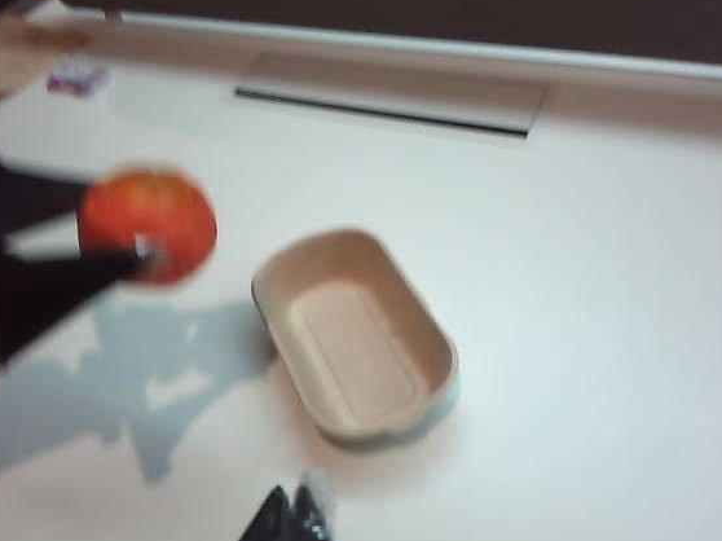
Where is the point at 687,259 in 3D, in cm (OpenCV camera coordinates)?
(26.7, -0.9, 48.8)

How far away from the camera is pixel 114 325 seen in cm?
52.8

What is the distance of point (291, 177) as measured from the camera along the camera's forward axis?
627 millimetres

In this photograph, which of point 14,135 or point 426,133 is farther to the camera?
point 14,135

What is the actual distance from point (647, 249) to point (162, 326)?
422mm

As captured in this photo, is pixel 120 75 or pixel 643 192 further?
pixel 120 75

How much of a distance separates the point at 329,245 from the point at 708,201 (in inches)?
13.22

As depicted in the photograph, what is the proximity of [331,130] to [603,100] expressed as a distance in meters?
0.295

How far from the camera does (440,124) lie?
2.129 feet

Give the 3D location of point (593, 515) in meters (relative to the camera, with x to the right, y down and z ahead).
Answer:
(0.145, 0.153, 0.373)

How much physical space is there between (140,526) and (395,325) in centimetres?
23.5

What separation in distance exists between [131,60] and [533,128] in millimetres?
581

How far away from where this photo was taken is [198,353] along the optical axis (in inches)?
19.48

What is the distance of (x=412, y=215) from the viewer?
566 millimetres

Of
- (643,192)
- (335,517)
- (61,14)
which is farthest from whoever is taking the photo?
(61,14)

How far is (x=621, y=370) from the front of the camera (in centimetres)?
43.4

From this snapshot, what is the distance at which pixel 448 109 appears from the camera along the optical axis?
666mm

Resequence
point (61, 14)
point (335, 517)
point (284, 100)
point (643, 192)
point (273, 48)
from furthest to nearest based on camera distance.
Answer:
point (61, 14) > point (273, 48) > point (284, 100) > point (643, 192) > point (335, 517)

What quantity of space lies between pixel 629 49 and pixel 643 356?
0.360m

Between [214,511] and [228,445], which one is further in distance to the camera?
[228,445]

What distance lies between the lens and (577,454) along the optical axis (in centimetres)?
39.9

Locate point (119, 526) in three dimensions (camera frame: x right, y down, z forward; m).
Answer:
(-0.168, 0.178, 0.409)

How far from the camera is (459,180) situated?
0.587m
